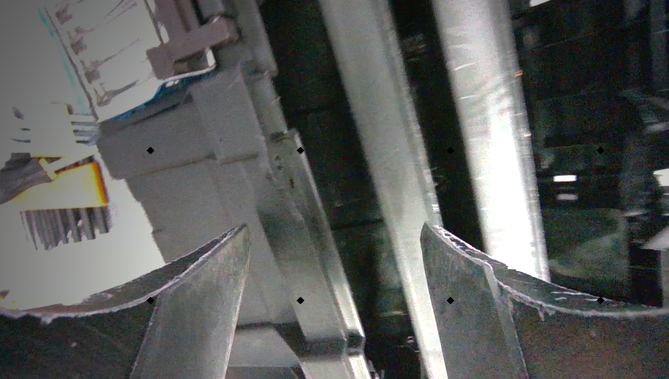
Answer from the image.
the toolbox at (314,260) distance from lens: 148 millimetres
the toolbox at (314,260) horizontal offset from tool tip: Left 9 millimetres
